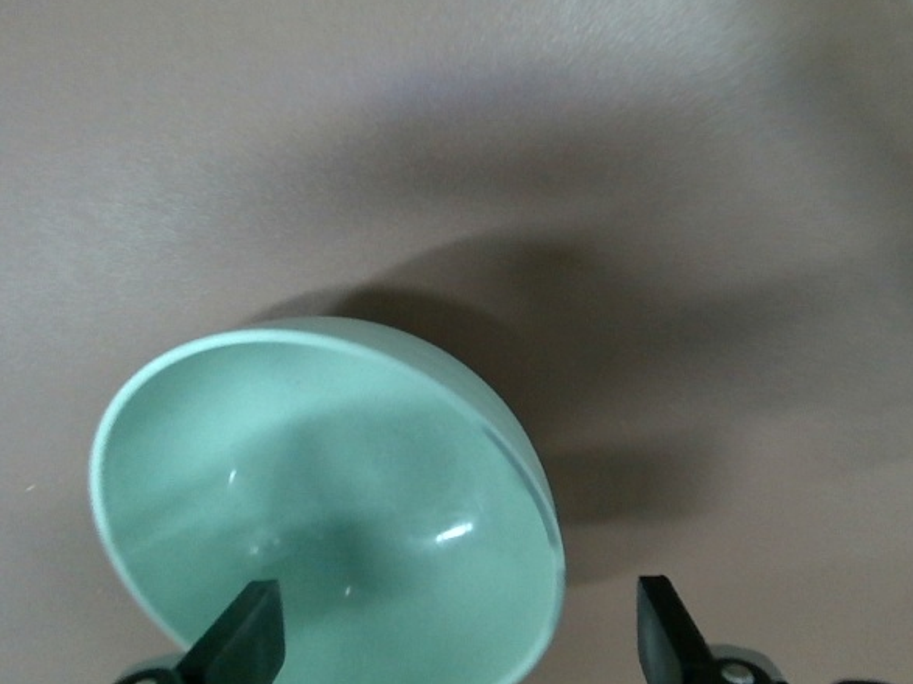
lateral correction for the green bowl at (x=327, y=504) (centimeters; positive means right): -5.2
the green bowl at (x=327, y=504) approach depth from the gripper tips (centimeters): 5.8
